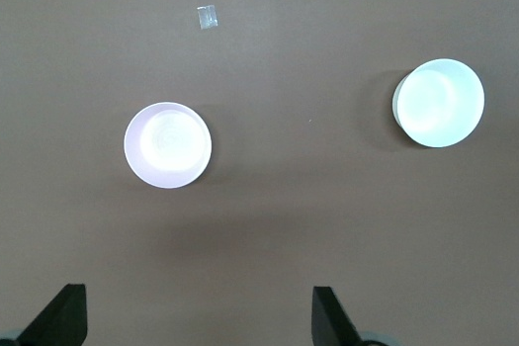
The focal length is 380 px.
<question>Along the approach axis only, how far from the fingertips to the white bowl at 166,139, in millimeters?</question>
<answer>407 mm.</answer>
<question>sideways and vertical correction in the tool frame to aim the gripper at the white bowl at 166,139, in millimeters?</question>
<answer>Left 77 mm / up 40 mm.</answer>
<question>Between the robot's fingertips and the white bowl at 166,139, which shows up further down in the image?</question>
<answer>The robot's fingertips.</answer>
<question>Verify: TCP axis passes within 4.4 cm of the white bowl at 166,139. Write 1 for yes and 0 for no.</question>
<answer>0</answer>
